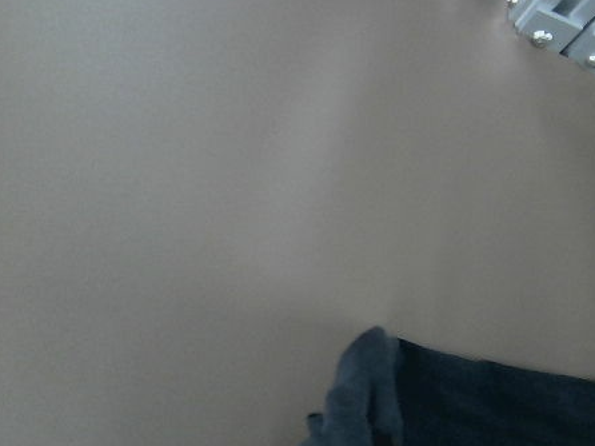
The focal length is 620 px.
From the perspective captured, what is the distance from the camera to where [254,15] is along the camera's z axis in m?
0.310

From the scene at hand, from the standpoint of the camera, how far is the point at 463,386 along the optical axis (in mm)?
241

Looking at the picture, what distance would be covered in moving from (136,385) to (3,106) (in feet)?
0.424

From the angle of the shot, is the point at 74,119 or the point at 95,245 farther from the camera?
the point at 74,119

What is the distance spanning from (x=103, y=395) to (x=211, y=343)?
0.042 m

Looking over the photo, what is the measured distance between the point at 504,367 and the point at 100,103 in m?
0.203

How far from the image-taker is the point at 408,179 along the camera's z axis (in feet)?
0.955

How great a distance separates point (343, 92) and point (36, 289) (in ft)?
0.540

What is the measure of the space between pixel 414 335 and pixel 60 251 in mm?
145

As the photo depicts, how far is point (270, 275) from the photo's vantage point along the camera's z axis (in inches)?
9.99

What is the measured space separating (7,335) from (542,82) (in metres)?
0.285

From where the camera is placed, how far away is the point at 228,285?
0.248 m

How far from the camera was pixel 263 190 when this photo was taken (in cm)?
27.1

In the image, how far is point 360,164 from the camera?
289 mm

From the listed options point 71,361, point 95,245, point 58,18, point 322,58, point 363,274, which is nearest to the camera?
point 71,361

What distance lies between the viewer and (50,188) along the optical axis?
24.9 centimetres

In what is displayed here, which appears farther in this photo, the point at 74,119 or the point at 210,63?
the point at 210,63

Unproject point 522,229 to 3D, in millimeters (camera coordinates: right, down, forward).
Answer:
(107, 3, 294)

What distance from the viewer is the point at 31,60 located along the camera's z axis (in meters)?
0.272

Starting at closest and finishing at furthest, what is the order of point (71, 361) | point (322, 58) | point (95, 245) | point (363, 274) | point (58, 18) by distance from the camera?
point (71, 361)
point (95, 245)
point (363, 274)
point (58, 18)
point (322, 58)

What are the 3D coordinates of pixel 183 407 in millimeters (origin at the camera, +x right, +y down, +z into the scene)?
(-41, 67, 222)

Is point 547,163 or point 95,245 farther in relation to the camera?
point 547,163

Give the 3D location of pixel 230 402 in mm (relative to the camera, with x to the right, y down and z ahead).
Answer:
(-25, 66, 227)
